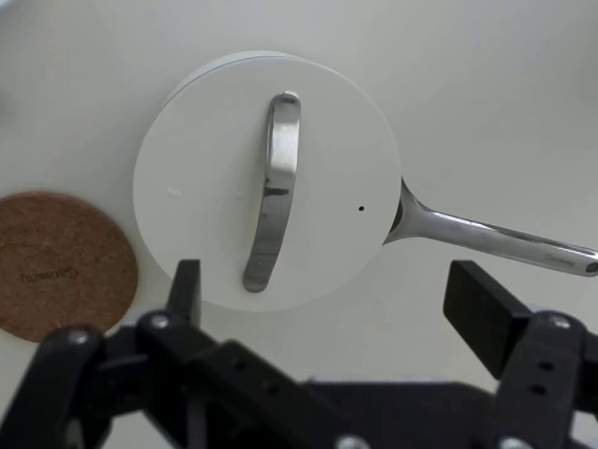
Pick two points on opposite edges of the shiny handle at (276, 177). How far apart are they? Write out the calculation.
Actual size ≈ 14.6 cm
Edge pixels: (259, 291), (290, 93)
Apparent size = √((290 − 259)² + (291 − 93)²) = 200 px
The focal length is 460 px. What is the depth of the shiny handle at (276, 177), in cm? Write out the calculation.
Distance = focal length × actual size ÷ apparent size = 460 × 14.6 ÷ 200 = 33.6 cm
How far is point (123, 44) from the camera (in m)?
0.405
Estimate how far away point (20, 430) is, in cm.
8.0
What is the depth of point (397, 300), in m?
0.542
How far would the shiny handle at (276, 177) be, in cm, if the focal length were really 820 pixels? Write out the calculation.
Distance = focal length × actual size ÷ apparent size = 820 × 14.6 ÷ 200 = 59.9 cm
